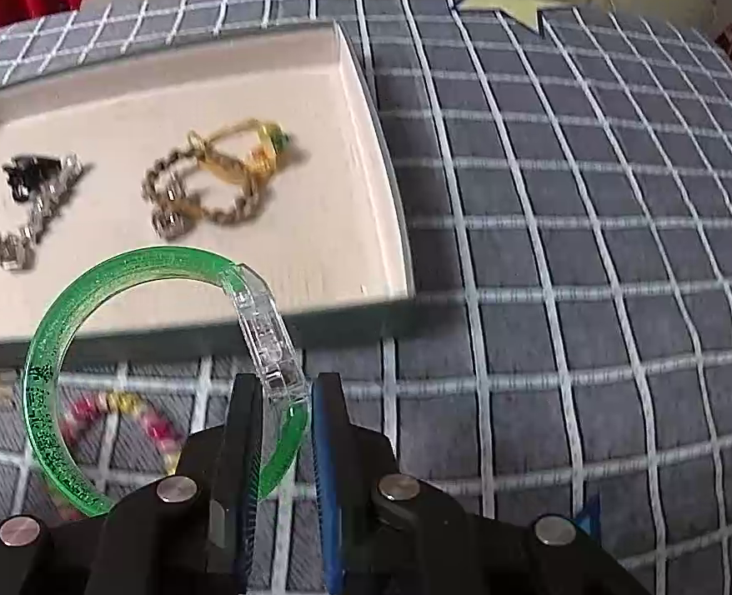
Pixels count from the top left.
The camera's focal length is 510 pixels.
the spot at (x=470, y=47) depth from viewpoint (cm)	34
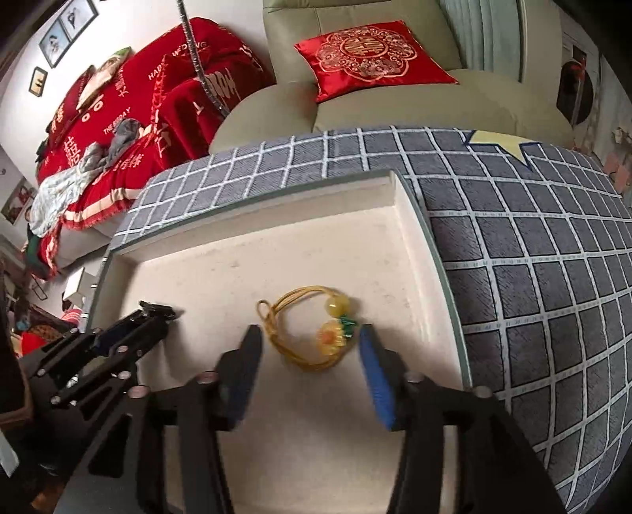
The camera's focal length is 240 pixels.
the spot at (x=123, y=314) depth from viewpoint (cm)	19
